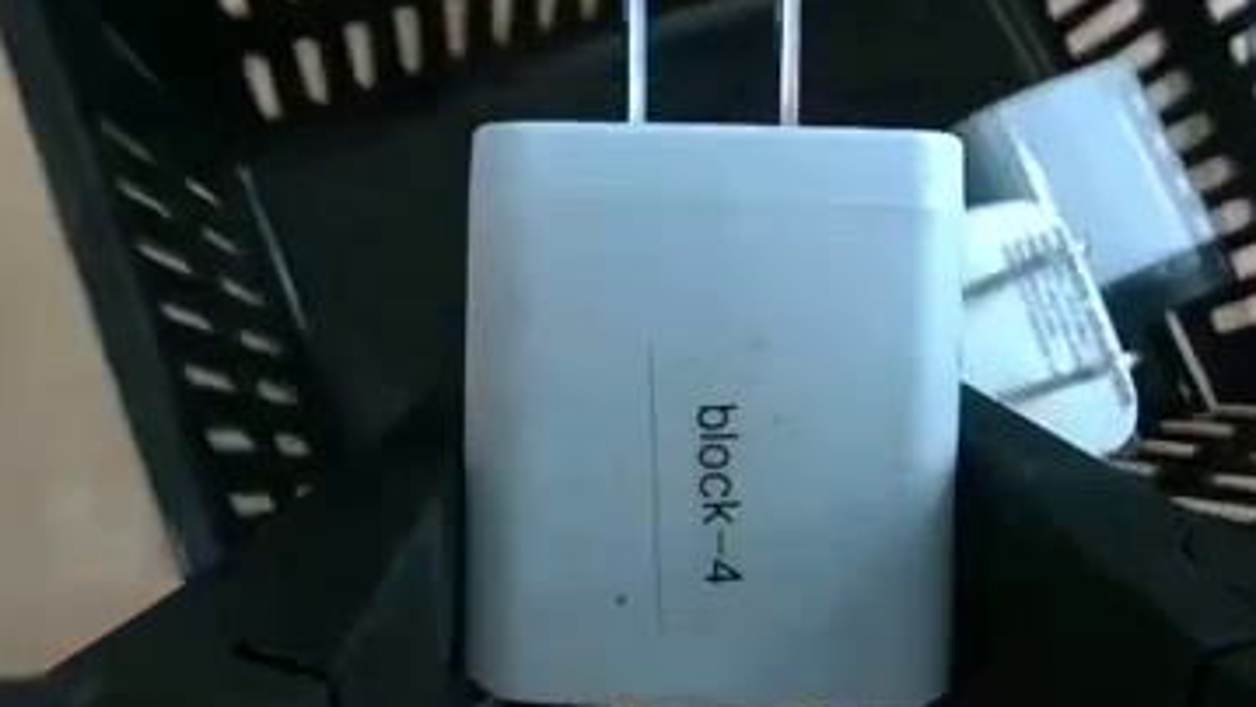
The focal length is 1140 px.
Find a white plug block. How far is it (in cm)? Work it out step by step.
Pixel: (718, 264)
Endpoints: (465, 411), (955, 424)
Size in the image = √((955 - 465)² + (424 - 411)²) = 490 px
Real size ≈ 3.9 cm
Distance from the camera = focal length · real size / size in the image = 1140 · 3.9 / 490 = 9.1 cm
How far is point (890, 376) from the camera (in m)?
0.089
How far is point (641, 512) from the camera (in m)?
0.090
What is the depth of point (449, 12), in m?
0.151
